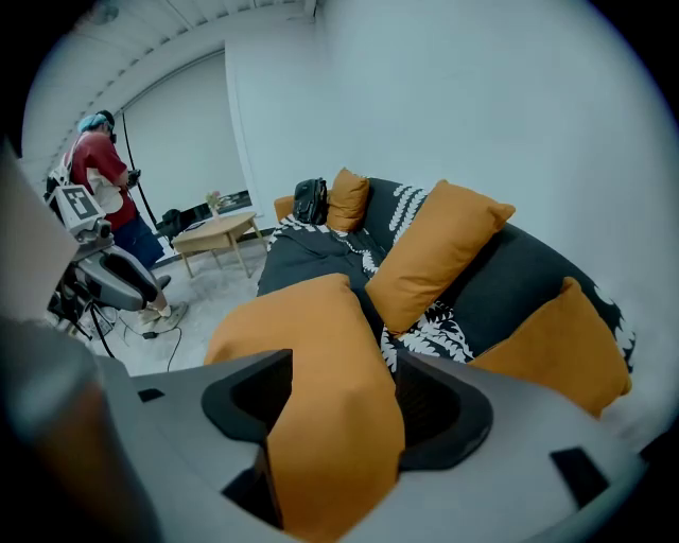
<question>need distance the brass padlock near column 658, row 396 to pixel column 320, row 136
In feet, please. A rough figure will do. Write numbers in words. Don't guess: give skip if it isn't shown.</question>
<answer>skip</answer>
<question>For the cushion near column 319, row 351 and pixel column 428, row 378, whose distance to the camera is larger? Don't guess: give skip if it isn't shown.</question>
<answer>the cushion near column 319, row 351</answer>
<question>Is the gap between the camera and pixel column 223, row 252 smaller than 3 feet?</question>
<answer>no</answer>
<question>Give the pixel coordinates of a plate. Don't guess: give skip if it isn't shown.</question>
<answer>skip</answer>
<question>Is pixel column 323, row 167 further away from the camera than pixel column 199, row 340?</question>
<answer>yes</answer>
